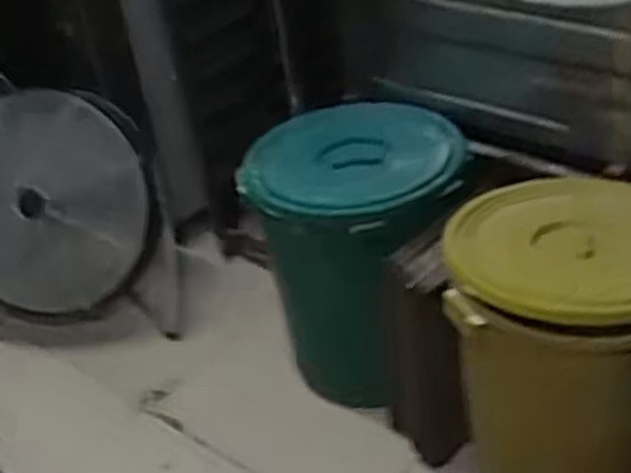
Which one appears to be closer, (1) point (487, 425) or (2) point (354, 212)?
(1) point (487, 425)

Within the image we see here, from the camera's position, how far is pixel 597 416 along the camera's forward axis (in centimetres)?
140.9

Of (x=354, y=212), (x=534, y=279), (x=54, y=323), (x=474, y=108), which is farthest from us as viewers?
(x=54, y=323)

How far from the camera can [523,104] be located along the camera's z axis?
180.0 cm

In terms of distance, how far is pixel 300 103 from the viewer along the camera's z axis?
2.141m

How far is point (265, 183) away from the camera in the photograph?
175.9 centimetres

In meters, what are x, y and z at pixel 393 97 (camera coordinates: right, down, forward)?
(0.177, -0.315, 2.069)

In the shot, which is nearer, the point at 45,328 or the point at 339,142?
the point at 339,142

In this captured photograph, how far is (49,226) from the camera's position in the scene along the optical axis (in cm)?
225.7

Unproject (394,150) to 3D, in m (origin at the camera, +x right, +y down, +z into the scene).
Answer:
(0.160, -0.174, 1.841)

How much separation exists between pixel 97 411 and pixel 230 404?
292mm

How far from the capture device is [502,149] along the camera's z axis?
1.828 metres

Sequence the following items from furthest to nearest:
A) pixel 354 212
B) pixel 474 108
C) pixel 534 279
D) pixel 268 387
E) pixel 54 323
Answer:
pixel 54 323
pixel 268 387
pixel 474 108
pixel 354 212
pixel 534 279

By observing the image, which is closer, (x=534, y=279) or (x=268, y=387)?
(x=534, y=279)

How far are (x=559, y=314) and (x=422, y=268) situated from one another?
39.4cm

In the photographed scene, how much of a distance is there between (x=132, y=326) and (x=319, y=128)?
77.1 cm

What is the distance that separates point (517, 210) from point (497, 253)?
16.2 cm

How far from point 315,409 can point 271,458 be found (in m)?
0.144

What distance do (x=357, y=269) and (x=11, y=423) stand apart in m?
0.803

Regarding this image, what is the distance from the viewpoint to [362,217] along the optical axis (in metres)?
1.702

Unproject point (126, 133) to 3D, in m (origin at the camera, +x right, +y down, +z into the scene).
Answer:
(-0.482, -0.263, 2.354)

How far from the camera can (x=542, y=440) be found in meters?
1.442

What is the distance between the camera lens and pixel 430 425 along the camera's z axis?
5.805ft
